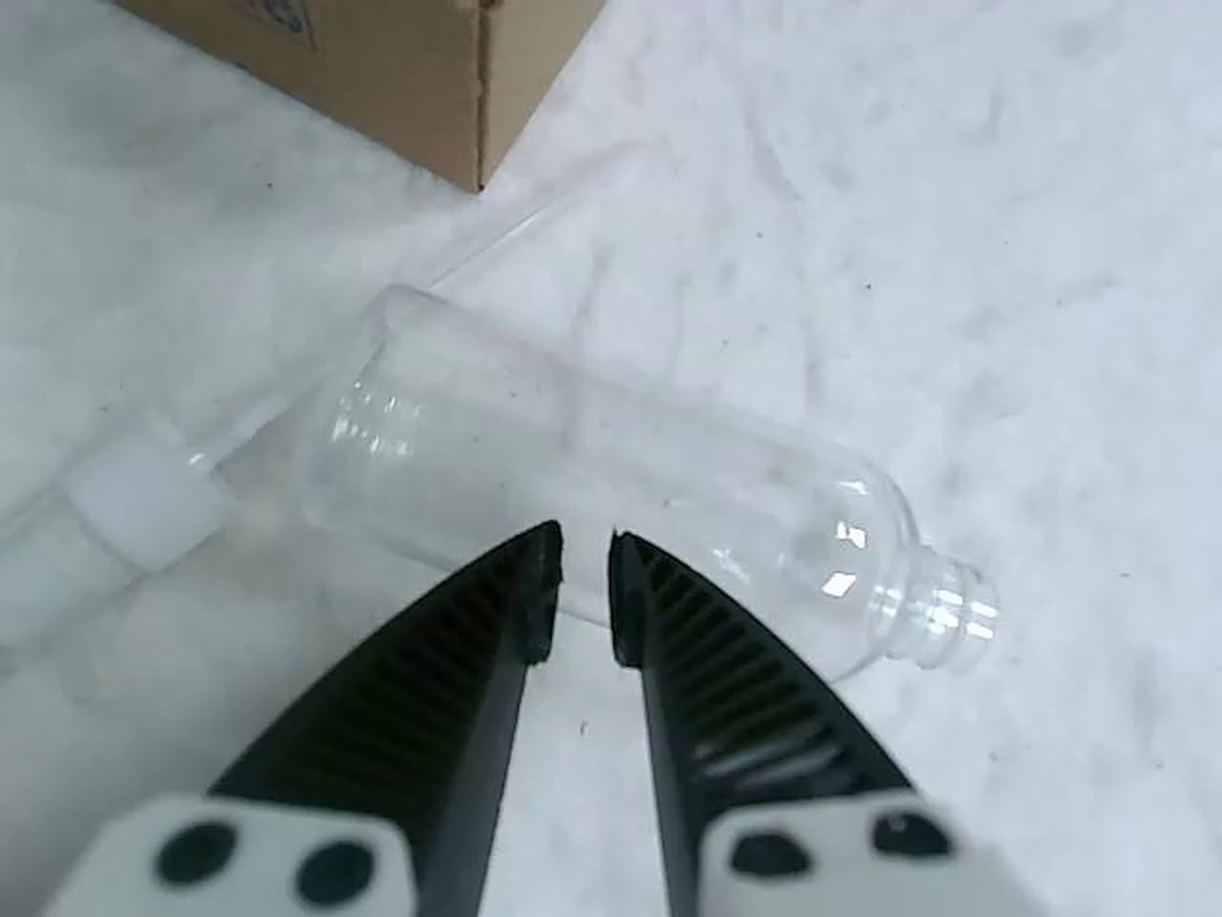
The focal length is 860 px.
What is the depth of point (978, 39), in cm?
22.4
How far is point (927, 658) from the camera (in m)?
0.175
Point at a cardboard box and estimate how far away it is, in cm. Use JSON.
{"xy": [443, 81], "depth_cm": 15.3}
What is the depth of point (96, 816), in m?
0.141
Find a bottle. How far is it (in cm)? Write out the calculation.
Pixel: (455, 434)
Edge pixels: (323, 391), (992, 634)
Apparent span = sqrt((992 - 323)^2 + (634 - 391)^2) = 712 px
Physical span: about 14.3 cm
Depth = focal length * physical span / apparent span = 860 * 14.3 / 712 = 17.3 cm
